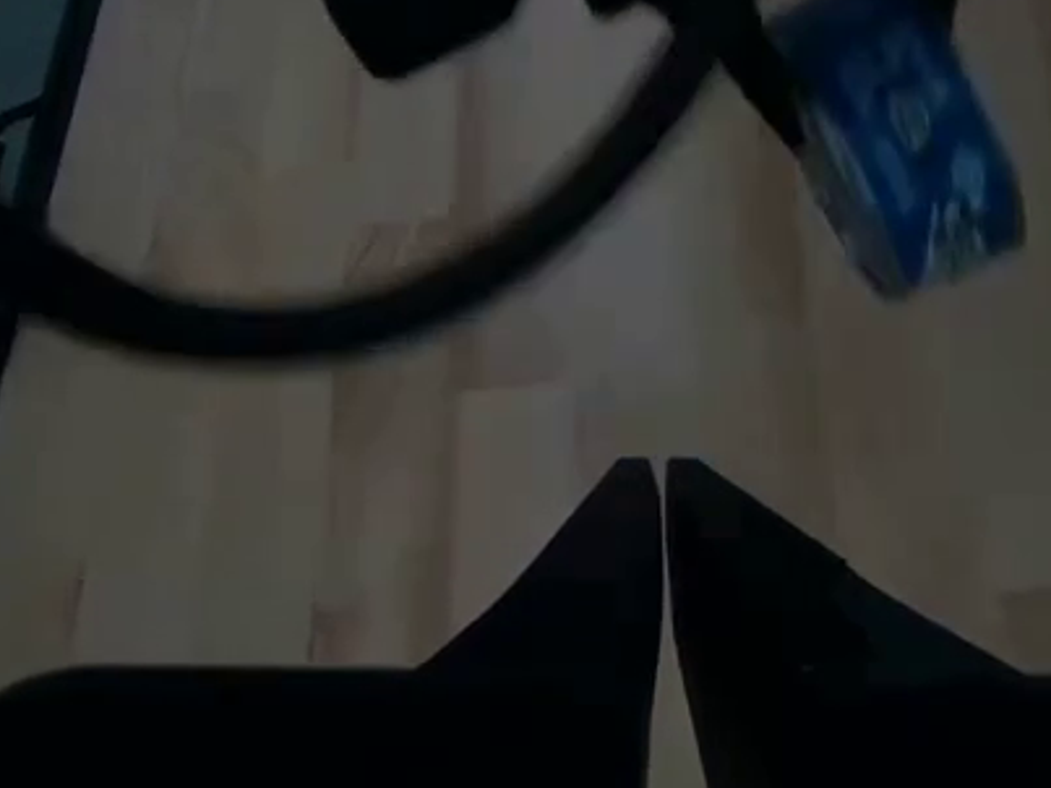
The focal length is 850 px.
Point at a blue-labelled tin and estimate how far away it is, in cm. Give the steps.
Location: (906, 157)
Opposite edges: (806, 172), (973, 92)
Size in pixels = √((973 − 806)² + (172 − 92)²) = 185 px
True size ≈ 4.0 cm
Distance from the camera = focal length × true size ÷ size in pixels = 850 × 4.0 ÷ 185 = 18.4 cm
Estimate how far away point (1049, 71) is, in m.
0.35
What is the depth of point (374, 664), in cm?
29.0
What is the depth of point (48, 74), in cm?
43.5
